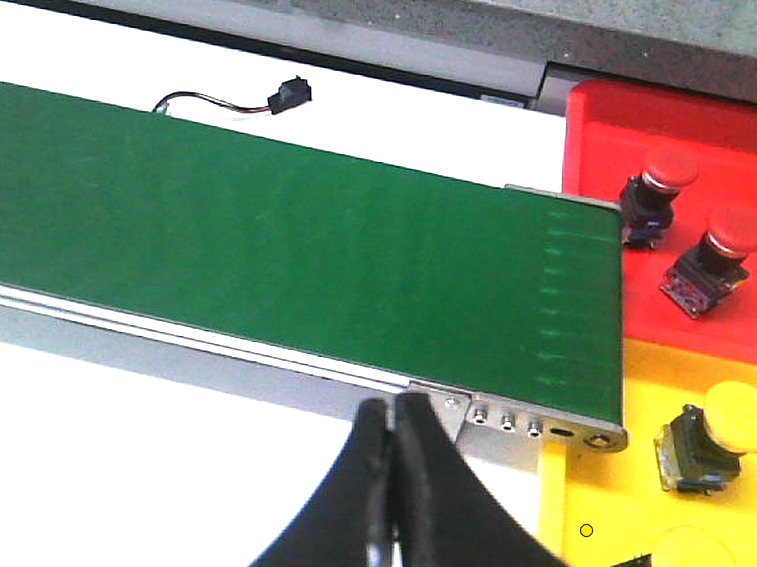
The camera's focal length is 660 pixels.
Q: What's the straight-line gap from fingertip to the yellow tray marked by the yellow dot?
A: 297 millimeters
